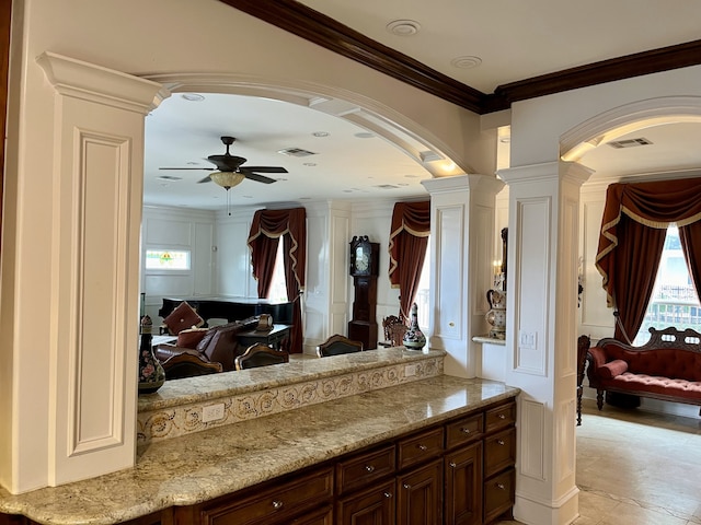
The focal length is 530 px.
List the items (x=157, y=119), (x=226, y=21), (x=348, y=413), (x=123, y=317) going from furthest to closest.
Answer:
(x=157, y=119), (x=348, y=413), (x=226, y=21), (x=123, y=317)

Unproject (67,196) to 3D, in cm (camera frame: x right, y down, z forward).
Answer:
(-99, -23, 188)

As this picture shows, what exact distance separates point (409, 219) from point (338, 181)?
1.78 meters

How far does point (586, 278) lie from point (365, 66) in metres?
5.23

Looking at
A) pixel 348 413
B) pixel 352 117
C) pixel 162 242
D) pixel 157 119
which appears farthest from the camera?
pixel 162 242

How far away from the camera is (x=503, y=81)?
357 centimetres

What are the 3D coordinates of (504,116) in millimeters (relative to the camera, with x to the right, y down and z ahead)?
(1113, -1057, 3865)

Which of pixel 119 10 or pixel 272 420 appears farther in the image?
pixel 272 420

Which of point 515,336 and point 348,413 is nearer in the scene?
point 348,413

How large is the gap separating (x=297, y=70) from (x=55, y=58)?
1.19 m

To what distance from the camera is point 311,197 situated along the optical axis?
938 centimetres

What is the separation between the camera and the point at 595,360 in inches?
251

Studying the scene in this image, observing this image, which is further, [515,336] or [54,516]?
[515,336]

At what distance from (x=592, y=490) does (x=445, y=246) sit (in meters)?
2.23

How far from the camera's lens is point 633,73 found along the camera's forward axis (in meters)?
3.16

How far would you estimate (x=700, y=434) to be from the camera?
566cm

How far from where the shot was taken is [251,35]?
8.24ft

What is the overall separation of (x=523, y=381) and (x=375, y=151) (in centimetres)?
289

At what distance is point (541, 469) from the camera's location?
351cm

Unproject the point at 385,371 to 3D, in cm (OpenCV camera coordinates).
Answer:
(22, 70, 345)

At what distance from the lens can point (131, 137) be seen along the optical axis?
205 cm

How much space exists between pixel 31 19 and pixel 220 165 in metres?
3.22

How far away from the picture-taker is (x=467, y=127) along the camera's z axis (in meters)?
3.89
